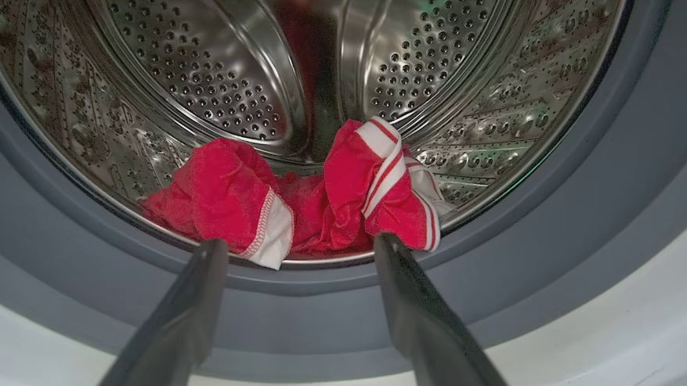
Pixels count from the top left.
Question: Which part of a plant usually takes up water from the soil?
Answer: The roots

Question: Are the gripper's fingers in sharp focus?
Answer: No, they look blurry

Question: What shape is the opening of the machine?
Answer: Round

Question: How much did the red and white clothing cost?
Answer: The photo can't show what the clothing cost.

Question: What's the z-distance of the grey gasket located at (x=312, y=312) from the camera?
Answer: About 22.7 centimetres.

